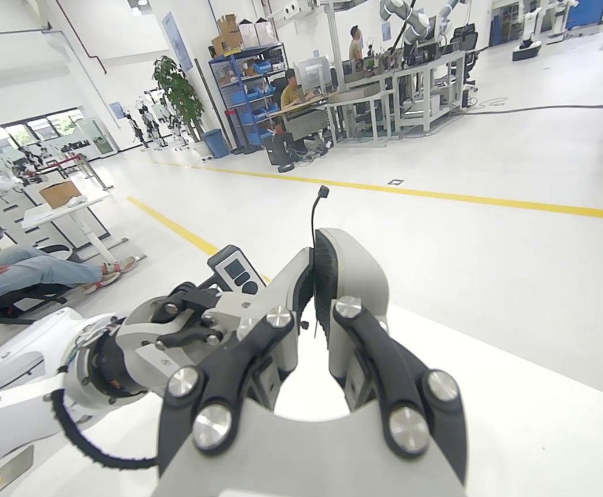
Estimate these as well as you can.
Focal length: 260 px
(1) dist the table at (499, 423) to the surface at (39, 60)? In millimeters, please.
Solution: Close to 8642 millimeters.
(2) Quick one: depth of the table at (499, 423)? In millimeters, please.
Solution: Its depth is about 302 millimeters.
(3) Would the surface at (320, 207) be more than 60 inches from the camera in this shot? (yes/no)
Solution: Yes
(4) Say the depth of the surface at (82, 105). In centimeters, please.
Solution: Its depth is about 608.1 centimeters.
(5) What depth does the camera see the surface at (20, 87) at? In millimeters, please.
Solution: That's 5413 millimeters.
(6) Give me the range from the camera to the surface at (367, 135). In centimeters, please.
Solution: 389.4 centimeters or so.
